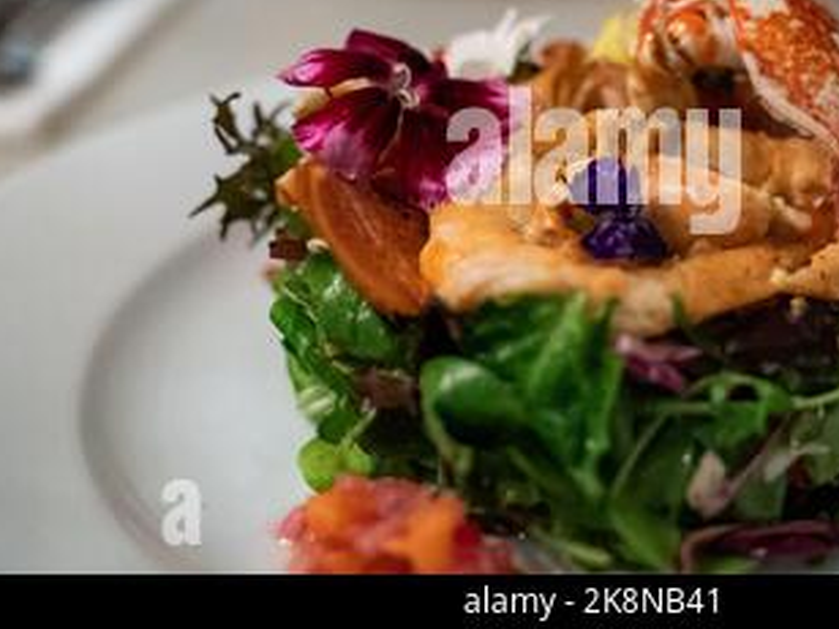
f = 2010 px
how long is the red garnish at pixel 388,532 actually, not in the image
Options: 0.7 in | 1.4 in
1.4 in
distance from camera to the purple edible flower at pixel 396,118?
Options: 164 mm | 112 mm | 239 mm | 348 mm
348 mm
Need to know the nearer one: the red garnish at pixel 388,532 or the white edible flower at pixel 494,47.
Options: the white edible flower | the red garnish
the red garnish
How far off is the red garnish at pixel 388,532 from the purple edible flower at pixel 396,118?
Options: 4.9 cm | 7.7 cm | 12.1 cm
7.7 cm
